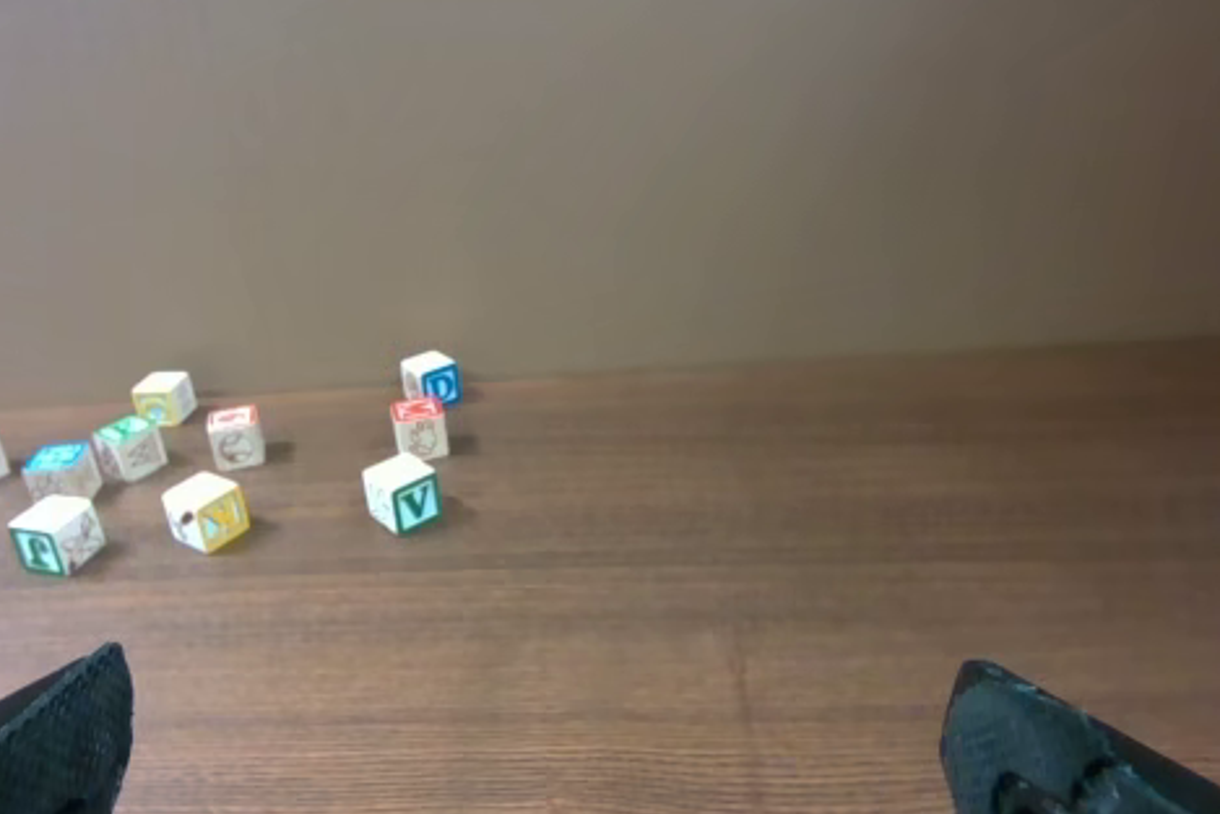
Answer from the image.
The cube located at (x=58, y=534) is approximately 4 cm in width.
